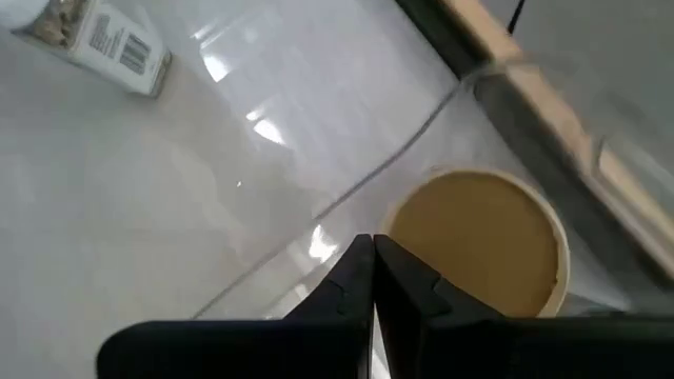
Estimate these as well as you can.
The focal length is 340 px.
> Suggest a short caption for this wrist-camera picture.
Gripper above a glossy surface
> Which is further off, the tan lid at [483, 244] or the spot at pixel [605, 252]?
spot at pixel [605, 252]
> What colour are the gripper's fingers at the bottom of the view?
The gripper's fingers are black.
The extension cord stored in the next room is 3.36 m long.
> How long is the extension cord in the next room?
The extension cord is 3.36 m long.
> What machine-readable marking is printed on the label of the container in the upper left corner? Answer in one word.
Barcode
> Is the camera more than 0.1 m away from the spot at pixel [87, 267]? Reply YES or NO.
YES
> How far does the spot at pixel [300, 60] lie from the point of view of this shot? (in m) Digits only.
0.262
